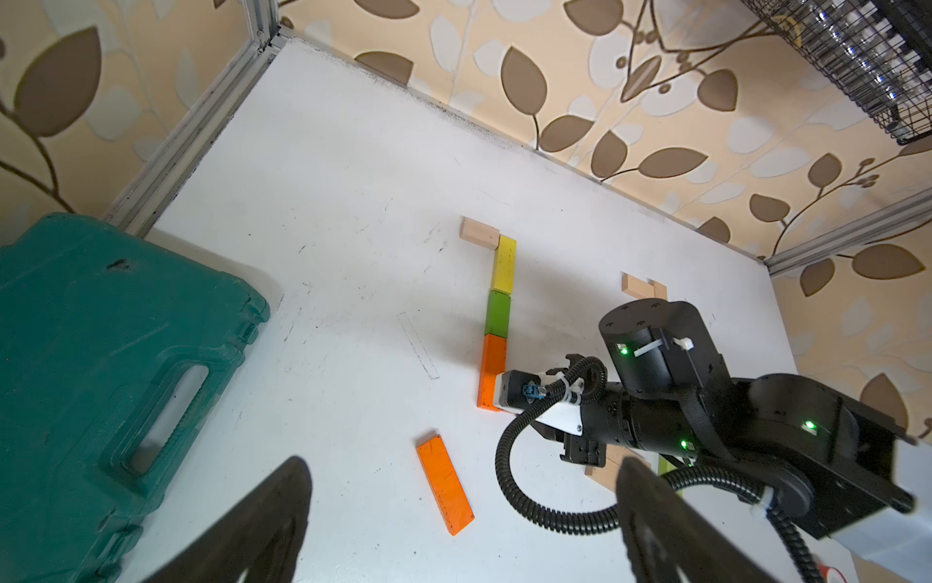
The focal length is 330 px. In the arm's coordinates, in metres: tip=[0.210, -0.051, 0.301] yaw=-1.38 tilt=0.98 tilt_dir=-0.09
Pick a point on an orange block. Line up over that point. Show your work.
Orange block: pixel (432, 452)
Where the gripper would land: (357, 465)
Offset right in the image ≈ 0.078 m
Offset up in the image ≈ 0.011 m
Image right, in the arm's axes = (cos(yaw), sin(yaw)) = (cos(-1.38), sin(-1.38)) = (0.190, -0.982)
Image up, in the arm's axes = (-sin(yaw), cos(yaw)) = (0.982, 0.190)
Move = offset right × image right + offset up × image up = 0.078 × (0.190, -0.982) + 0.011 × (0.982, 0.190) = (0.026, -0.075) m
Goal = tip + move = (0.210, -0.051) + (0.026, -0.075) = (0.236, -0.126) m
Length of the move = √(0.026² + (-0.075)²) = 0.079 m
Lined up before the move (within 0.02 m)? 0.079 ≥ 0.02, so no
